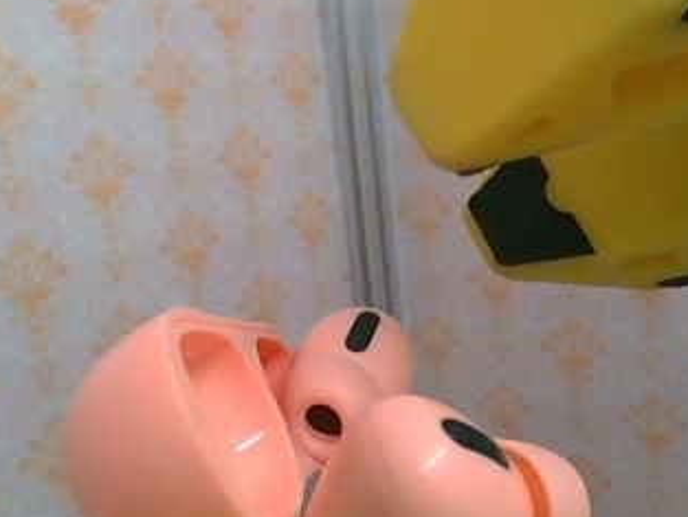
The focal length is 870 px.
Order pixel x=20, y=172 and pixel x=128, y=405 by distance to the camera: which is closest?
pixel x=128, y=405
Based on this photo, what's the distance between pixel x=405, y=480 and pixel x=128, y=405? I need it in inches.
about 1.0in
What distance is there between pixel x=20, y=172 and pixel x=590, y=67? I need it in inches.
about 21.9in
